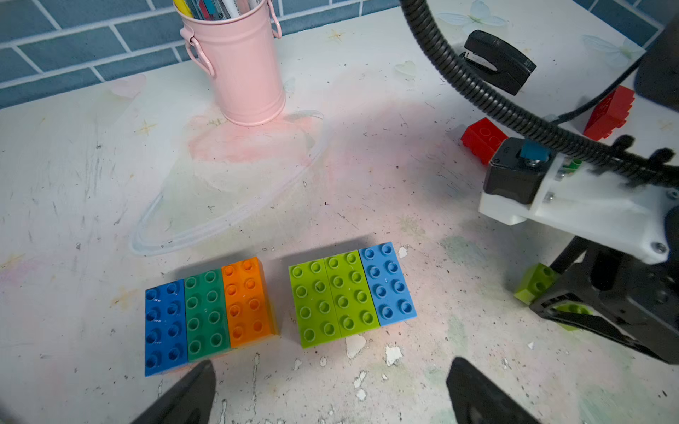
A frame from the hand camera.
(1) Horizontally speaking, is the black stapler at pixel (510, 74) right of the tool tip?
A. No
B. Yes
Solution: B
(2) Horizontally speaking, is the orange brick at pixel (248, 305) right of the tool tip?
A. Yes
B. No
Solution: B
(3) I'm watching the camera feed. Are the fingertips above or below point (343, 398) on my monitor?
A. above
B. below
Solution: A
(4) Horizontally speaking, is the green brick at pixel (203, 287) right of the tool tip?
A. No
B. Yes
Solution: A
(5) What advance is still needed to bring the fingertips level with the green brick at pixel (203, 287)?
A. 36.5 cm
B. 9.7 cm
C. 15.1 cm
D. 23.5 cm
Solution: B
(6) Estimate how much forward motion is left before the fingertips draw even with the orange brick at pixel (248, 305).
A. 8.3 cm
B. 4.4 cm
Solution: A
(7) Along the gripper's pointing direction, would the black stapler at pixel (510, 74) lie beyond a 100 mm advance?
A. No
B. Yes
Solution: B
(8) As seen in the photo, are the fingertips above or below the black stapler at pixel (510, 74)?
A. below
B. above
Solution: A
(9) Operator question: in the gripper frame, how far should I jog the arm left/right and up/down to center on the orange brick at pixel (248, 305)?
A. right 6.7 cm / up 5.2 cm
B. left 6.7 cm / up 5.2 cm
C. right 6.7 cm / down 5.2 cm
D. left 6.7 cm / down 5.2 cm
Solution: D
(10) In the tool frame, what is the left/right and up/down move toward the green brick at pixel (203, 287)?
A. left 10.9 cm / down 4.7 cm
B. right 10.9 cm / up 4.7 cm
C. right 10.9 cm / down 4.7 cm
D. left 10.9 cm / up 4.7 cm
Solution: A
